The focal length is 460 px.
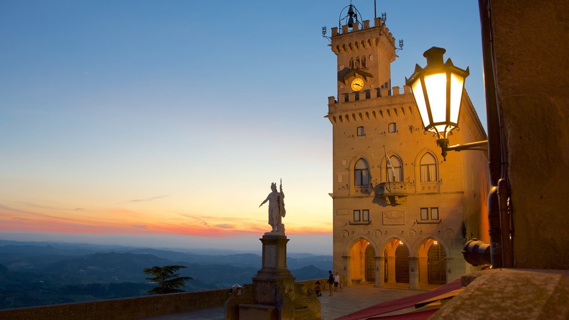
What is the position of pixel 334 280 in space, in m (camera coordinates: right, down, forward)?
(3.32, 7.99, 30.36)

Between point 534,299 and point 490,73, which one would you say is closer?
point 534,299

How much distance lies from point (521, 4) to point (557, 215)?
133 centimetres

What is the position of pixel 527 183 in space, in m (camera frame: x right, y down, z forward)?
(1.42, 0.13, 2.69)

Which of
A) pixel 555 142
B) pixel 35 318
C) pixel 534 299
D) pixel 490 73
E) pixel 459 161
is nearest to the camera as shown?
pixel 534 299

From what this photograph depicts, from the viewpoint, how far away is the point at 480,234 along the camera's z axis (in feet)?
120

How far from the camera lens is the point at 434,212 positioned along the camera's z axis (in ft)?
106

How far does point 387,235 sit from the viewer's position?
33.6 metres

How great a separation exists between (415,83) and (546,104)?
165 centimetres

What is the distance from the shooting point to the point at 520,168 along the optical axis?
8.91 ft

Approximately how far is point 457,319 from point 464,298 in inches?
5.8

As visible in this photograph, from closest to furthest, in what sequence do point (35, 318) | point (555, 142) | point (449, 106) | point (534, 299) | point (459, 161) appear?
1. point (534, 299)
2. point (555, 142)
3. point (449, 106)
4. point (35, 318)
5. point (459, 161)

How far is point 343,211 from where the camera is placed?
35.4 metres

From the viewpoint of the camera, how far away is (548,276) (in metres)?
2.01

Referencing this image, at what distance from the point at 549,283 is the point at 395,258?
34258 mm

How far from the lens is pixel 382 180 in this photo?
34344 millimetres

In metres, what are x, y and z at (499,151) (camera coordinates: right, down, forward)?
(1.41, -0.05, 3.01)

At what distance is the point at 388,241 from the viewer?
33.4 m

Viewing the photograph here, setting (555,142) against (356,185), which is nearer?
(555,142)

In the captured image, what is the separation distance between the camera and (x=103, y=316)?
17.1 m

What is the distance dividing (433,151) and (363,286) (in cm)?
1098

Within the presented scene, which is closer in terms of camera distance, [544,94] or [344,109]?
[544,94]

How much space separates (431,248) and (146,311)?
890 inches
